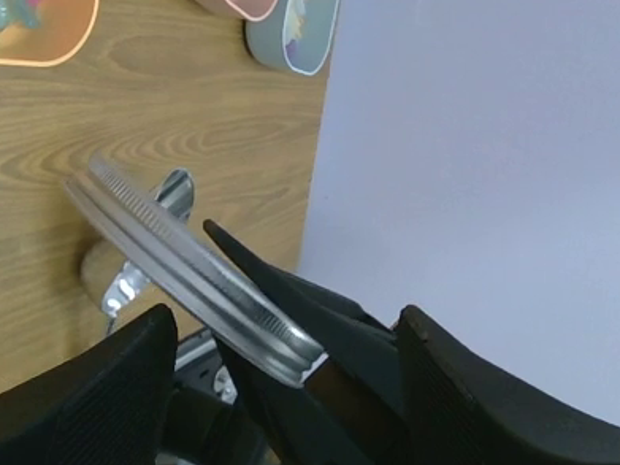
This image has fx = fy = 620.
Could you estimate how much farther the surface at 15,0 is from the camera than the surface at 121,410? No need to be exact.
Roughly 9 inches.
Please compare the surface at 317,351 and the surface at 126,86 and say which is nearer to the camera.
Should be the surface at 317,351.
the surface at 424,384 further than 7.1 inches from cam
no
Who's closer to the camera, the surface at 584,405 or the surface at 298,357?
Pretty sure it's the surface at 298,357.
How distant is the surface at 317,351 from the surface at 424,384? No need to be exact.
Roughly 2 inches in a straight line.
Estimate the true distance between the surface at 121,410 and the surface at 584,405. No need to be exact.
The distance is about 29 inches.
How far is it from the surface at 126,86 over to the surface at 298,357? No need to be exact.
Roughly 13 inches in a straight line.
